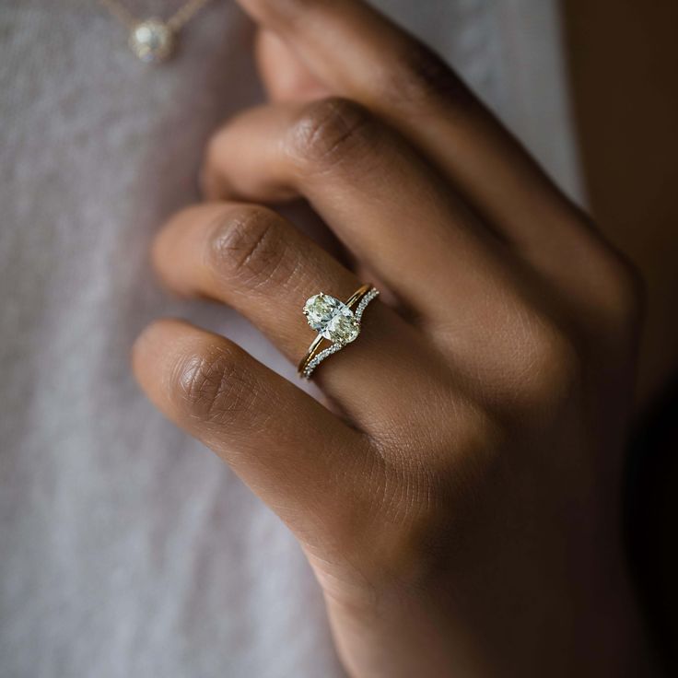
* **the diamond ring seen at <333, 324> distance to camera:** 168mm
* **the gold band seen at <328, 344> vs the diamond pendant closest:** the gold band
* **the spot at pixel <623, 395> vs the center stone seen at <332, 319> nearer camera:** the center stone seen at <332, 319>
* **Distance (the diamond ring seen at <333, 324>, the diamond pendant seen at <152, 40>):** 69mm
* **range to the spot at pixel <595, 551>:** 205mm
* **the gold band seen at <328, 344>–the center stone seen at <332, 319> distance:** 4mm
